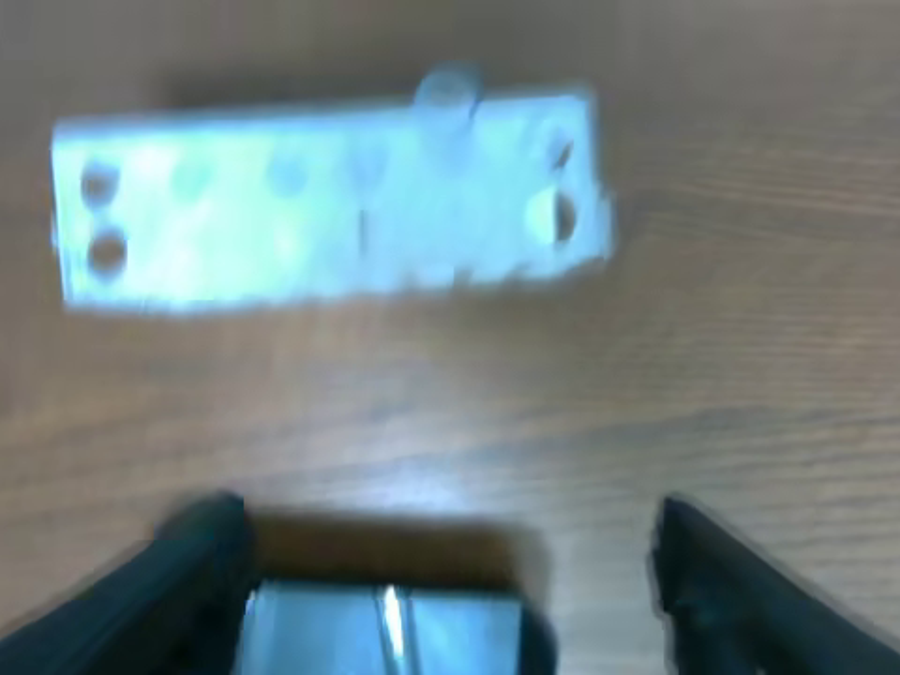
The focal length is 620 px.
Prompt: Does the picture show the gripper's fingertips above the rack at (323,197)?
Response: no

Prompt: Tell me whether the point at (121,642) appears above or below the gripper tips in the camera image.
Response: below

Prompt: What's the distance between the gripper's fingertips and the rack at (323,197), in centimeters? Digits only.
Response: 13.9

